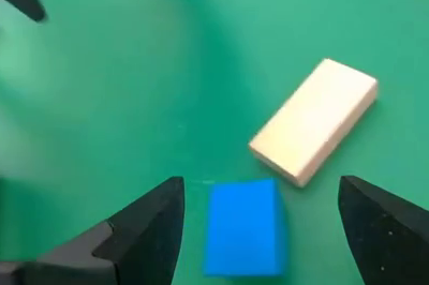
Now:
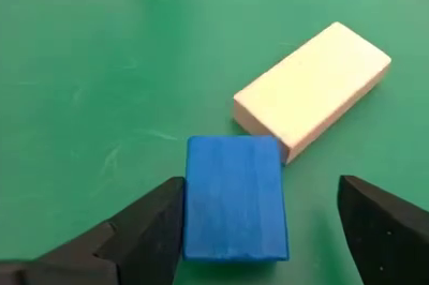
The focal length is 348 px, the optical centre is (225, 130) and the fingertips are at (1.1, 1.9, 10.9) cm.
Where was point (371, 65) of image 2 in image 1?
[358, 90]
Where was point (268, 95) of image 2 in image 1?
[274, 137]
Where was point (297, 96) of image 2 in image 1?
[297, 132]
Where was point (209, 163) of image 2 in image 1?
[225, 205]
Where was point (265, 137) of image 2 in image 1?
[265, 179]
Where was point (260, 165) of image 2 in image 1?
[260, 203]
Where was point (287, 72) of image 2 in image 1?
[288, 113]
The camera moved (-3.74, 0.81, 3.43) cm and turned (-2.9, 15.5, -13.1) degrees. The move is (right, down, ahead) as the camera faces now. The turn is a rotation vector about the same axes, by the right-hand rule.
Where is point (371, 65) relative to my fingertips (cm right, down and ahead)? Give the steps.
Match in image 1: (358, 90)
Lens distortion: small
Without the rotation = (358, 90) rotated by (2.9, -15.5, 13.1) degrees = (266, 94)
Shift in x = 266 - 371 = -105 px
Pixels from centre = 266 - 225 = 41 px
Depth = (focal length × move right - pixels from centre × move ahead) / shift = (348 × (-3.74) - 41 × 3.43) / (-105) = (-1301.52 - 140.63) / (-105) = -1442.15 / (-105) = 13.7 cm
Right of the camera = (x - centre x) × depth / focal length = (371 - 225) × 13.7 / 348 = 5.7 cm
Down from the camera = (y - centre y) × depth / focal length = (65 - 130) × 13.7 / 348 = -2.6 cm
Offset = (right, down, depth) - fingertips = (5.7, -2.6, 13.7) - (1.1, 1.9, 10.9) = (4.6, -4.5, 2.8) cm
Between the fingers? no
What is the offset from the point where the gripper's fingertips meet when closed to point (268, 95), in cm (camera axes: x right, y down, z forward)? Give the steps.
Match in image 1: (274, 137)
Lens distortion: small
Without the rotation = (274, 137) rotated by (2.9, -15.5, 13.1) degrees = (179, 120)
Shift in x = 179 - 268 = -89 px
Pixels from centre = 179 - 225 = -46 px
Depth = (focal length × move right - pixels from centre × move ahead) / shift = (348 × (-3.74) - (-46) × 3.43) / (-89) = (-1301.52 - (-157.78)) / (-89) = -1143.74 / (-89) = 12.9 cm
Right of the camera = (x - centre x) × depth / focal length = (268 - 225) × 12.9 / 348 = 1.6 cm
Down from the camera = (y - centre y) × depth / focal length = (95 - 130) × 12.9 / 348 = -1.3 cm
Offset = (right, down, depth) - fingertips = (1.6, -1.3, 12.9) - (1.1, 1.9, 10.9) = (0.5, -3.2, 2.0) cm
Between the fingers? no
